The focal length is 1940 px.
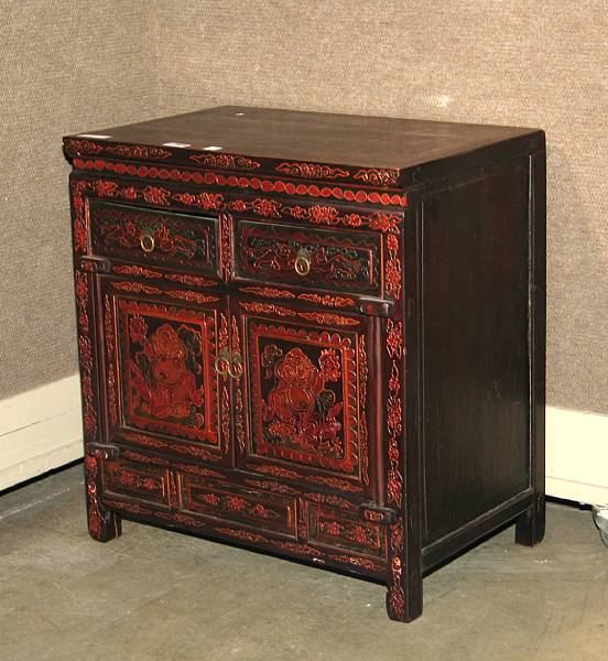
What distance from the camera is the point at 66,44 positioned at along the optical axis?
4.72m

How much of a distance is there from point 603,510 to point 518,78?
96 cm

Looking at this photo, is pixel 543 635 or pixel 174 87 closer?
pixel 543 635

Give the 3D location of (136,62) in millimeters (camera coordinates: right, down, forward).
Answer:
(-432, -689, 4982)

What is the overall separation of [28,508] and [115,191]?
1.02 metres

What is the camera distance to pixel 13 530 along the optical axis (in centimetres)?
452

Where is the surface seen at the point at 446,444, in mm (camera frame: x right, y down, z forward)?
(284, 227, 3858)

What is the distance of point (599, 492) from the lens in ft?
14.5

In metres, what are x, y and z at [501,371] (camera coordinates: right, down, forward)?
(0.41, 0.09, 4.04)

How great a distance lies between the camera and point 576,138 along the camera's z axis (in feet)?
13.6

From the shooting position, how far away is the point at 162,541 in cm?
439

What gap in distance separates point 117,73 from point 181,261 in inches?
43.6

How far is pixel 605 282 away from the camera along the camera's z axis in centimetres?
424

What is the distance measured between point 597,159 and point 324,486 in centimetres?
94

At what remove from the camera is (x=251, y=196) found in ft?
12.4

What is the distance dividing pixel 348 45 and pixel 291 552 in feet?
4.10

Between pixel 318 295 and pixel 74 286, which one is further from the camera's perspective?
pixel 74 286

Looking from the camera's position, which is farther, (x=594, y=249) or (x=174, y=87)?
(x=174, y=87)

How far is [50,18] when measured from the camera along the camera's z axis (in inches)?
183

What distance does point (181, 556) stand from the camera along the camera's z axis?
4269mm

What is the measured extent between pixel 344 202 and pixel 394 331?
0.85ft
